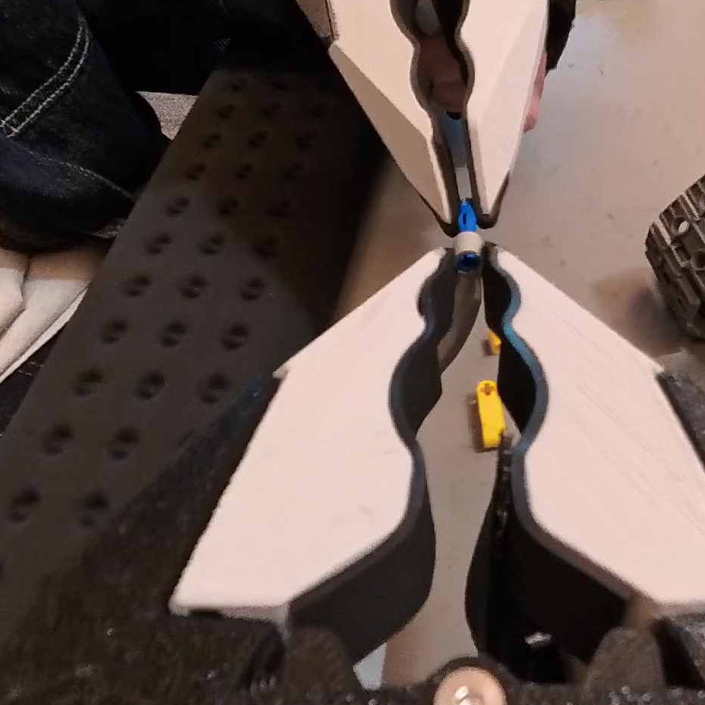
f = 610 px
Question: is the surface at [232, 186] behind the surface at [242, 422] depth-wise
Answer yes or no.
Answer: Yes.

Question: Farther one, the surface at [318, 234] or the surface at [241, 612]?
Answer: The surface at [318, 234].

Question: Compute the depth of the surface at [648, 469] in camera coordinates. (in millimeters) A rough figure will do. Don't use digits.
Answer: Seventy-three millimetres.

Question: Need to know how much deeper the surface at [29, 130] is than the surface at [290, 303]. (in millimeters) A rough figure will do. Don't use digits.
Answer: Eighty-five millimetres.

Question: How far from the surface at [232, 186] is the surface at [242, 422] (millimeters)? A rough figure will do. Don't use digits.
Answer: Two hundred six millimetres.

